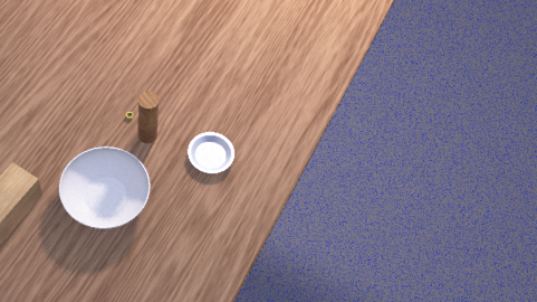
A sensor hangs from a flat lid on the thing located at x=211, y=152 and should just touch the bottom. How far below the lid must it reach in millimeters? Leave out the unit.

7

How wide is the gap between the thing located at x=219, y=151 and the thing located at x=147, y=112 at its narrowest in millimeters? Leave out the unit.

45

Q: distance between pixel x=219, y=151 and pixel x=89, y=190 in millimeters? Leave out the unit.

176

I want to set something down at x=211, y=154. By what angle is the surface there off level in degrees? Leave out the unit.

0

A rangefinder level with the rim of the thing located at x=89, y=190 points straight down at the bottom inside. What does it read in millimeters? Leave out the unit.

28

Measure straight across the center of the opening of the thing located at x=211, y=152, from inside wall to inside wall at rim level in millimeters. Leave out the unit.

53

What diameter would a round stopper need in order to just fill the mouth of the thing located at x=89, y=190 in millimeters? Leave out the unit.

107

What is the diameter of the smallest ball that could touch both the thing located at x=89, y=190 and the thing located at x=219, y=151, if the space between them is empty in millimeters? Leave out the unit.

65

